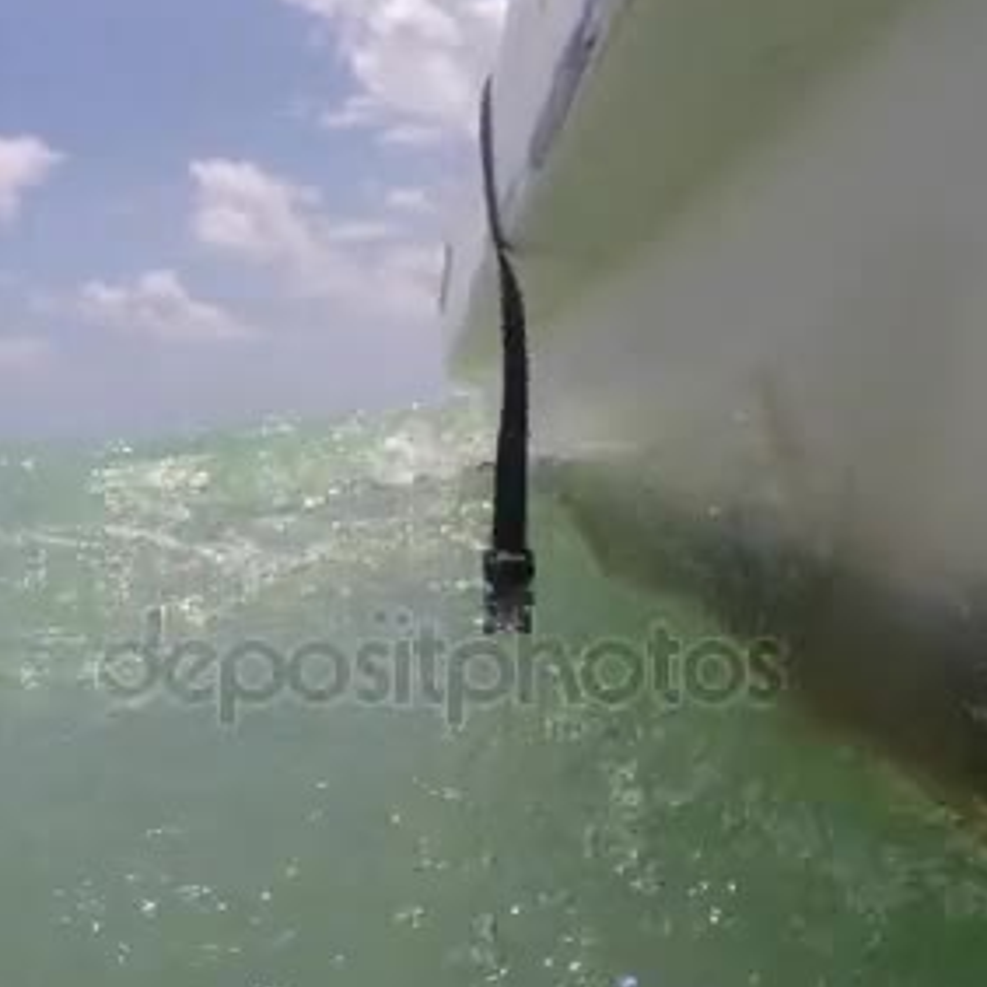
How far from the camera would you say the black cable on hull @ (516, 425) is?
Roughly 1.55 m
